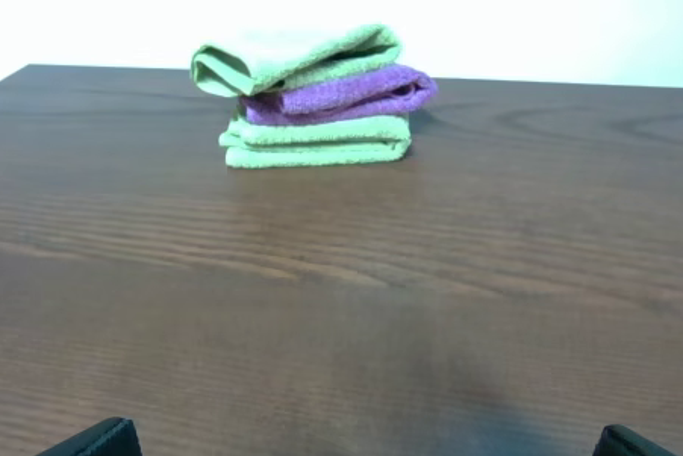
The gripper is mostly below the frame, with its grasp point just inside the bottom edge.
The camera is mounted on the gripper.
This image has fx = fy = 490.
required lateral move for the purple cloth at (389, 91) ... right
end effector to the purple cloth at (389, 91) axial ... 37 cm
